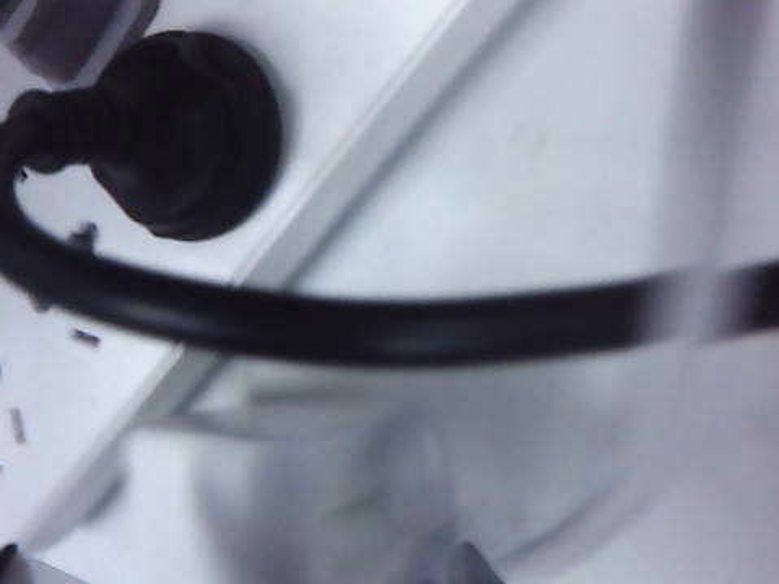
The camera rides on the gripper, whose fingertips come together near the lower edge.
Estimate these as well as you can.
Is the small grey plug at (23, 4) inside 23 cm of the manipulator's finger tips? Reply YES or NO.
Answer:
YES.
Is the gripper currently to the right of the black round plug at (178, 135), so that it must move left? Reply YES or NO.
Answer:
YES.
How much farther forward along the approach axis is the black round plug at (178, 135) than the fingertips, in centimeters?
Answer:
5.8 cm.
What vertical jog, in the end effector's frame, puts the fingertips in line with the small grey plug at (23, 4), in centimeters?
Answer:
5.3 cm up.
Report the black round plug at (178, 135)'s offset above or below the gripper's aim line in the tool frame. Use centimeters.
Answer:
3.5 cm up.
